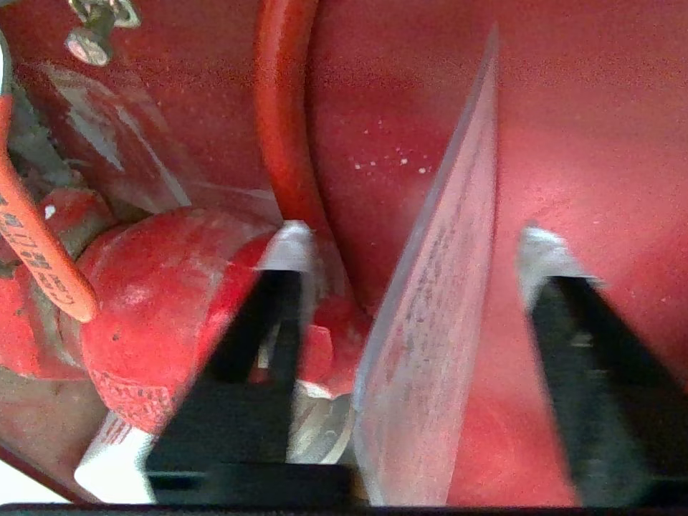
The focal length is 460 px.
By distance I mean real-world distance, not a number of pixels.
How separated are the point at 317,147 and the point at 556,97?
106 mm

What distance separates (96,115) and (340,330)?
0.19 metres

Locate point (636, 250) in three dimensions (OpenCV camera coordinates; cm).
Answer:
(12.8, -0.3, 19.3)

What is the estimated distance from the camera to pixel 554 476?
1.168 ft

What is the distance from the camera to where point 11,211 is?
0.13 metres

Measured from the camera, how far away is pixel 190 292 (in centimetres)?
17.0

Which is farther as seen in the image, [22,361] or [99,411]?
[99,411]

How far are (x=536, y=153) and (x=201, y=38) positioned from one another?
15.3 cm

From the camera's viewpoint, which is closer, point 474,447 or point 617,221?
point 617,221

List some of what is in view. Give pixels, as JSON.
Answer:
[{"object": "inspection card", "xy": [435, 301]}]

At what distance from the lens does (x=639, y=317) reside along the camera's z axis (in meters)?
0.22

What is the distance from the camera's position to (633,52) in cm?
14.6

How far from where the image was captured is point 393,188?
22.1cm

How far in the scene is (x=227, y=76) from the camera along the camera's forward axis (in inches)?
8.56

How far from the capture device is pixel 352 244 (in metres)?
0.26

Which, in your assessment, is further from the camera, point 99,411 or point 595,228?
point 99,411

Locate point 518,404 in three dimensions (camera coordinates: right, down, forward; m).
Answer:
(0.118, 0.099, 0.305)

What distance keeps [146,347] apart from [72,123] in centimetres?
17.9
